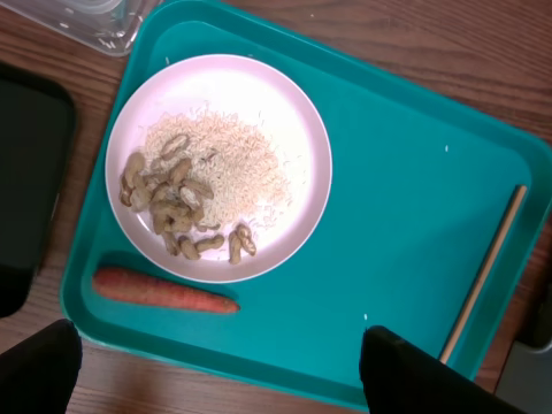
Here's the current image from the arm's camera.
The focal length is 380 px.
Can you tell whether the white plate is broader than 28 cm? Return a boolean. false
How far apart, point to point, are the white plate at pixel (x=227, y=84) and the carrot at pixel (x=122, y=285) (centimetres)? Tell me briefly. roughly 18.6 cm
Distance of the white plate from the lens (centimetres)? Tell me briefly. Roughly 30.7 cm from the viewpoint.
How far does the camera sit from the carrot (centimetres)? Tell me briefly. That's 30.5 cm.
